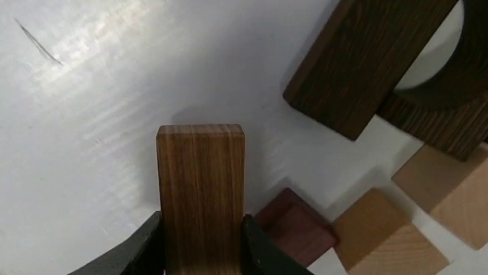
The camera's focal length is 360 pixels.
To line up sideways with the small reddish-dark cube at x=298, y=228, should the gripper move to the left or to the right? right
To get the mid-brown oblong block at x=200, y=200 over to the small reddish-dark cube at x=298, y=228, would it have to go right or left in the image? right
